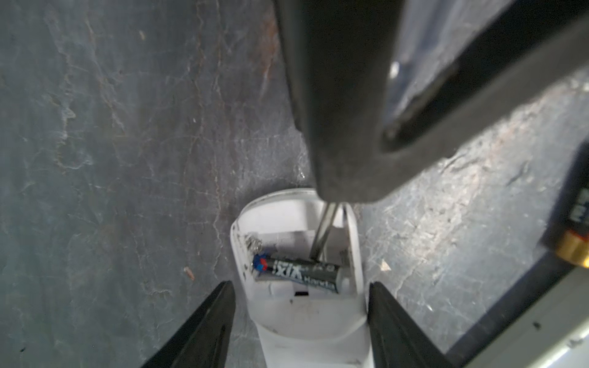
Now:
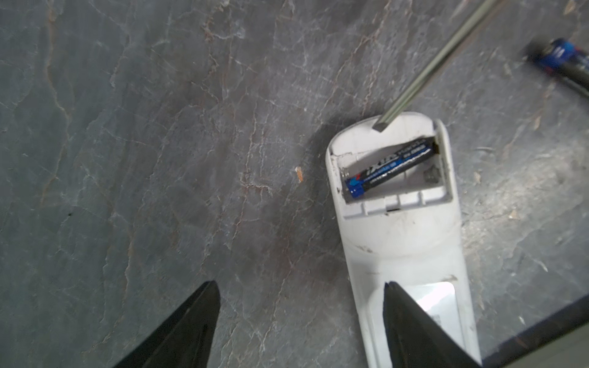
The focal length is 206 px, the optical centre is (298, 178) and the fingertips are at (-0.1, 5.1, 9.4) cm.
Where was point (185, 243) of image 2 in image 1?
[122, 352]
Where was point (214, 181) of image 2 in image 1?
[123, 294]
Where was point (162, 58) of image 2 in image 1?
[35, 199]
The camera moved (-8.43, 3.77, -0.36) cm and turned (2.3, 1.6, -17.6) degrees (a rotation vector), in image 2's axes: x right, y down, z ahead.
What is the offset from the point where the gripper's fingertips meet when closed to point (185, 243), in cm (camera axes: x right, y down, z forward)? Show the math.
In image 1: (122, 352)
Lens distortion: small
Without the rotation = (122, 352) rotated by (-2.3, -1.6, 17.6) degrees = (57, 305)
Shift in x = 57 - 185 = -128 px
Pixels from centre = 57 - 298 = -241 px
Depth = (focal length * move right - pixels from centre * move ahead) / shift = (206 * (-8.43) - (-241) * (-0.36)) / (-128) = (-1736.58 - 86.76) / (-128) = -1823.34 / (-128) = 14.2 cm
Right of the camera: about -7.8 cm
Down from the camera: about 4.2 cm
From the fingertips = (right, down, depth) - fingertips = (-7.8, 4.2, 14.2) - (-0.1, 5.1, 9.4) = (-7.7, -0.9, 4.8) cm
Is that point where the fingertips would close? no
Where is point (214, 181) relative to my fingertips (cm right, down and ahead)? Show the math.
In image 1: (123, 294)
Lens distortion: small
Without the rotation = (123, 294) rotated by (-2.3, -1.6, 17.6) degrees = (80, 246)
Shift in x = 80 - 214 = -134 px
Pixels from centre = 80 - 298 = -218 px
Depth = (focal length * move right - pixels from centre * move ahead) / shift = (206 * (-8.43) - (-218) * (-0.36)) / (-134) = (-1736.58 - 78.48) / (-134) = -1815.06 / (-134) = 13.5 cm
Right of the camera = (x - centre x) * depth / focal length = (214 - 298) * 13.5 / 206 = -5.5 cm
Down from the camera = (y - centre y) * depth / focal length = (181 - 178) * 13.5 / 206 = 0.2 cm
From the fingertips = (right, down, depth) - fingertips = (-5.5, 0.2, 13.5) - (-0.1, 5.1, 9.4) = (-5.4, -4.9, 4.1) cm
Is that point where the fingertips would close? no
